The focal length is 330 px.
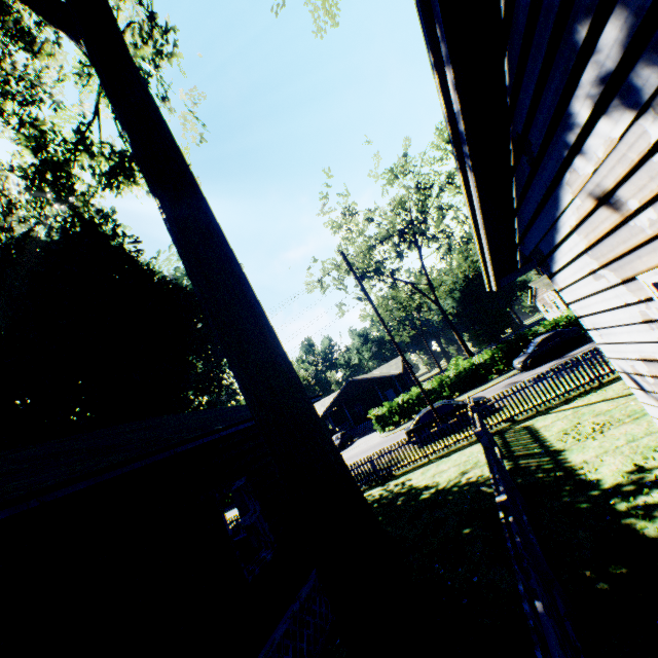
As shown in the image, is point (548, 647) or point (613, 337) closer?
point (548, 647)

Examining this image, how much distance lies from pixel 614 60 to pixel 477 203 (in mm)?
2209

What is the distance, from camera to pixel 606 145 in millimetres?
2486

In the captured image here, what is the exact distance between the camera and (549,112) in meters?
2.85

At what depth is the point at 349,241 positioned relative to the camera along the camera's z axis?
1251 inches

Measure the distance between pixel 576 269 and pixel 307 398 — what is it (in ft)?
12.4

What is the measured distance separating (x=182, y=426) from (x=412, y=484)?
9.82m

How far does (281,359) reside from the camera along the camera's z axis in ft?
14.6

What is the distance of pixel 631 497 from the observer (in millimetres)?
6016

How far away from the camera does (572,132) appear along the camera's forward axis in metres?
2.74

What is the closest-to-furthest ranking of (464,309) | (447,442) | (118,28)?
(118,28) < (447,442) < (464,309)

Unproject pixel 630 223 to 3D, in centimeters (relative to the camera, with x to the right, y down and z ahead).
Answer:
(250, -87, 273)

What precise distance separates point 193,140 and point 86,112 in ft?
9.64

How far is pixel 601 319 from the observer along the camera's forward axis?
166 inches

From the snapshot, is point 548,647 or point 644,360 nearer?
point 548,647

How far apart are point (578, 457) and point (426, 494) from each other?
483cm

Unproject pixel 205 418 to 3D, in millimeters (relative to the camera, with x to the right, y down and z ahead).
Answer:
(-2787, 2024, 7402)

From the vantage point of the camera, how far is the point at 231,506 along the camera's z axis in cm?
3634

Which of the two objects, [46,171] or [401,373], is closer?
[46,171]

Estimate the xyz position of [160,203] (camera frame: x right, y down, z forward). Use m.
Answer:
(-2.43, -1.82, 4.77)

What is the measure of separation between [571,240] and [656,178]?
1.62m

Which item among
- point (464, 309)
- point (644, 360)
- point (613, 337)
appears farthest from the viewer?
point (464, 309)

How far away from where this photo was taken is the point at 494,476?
236 inches
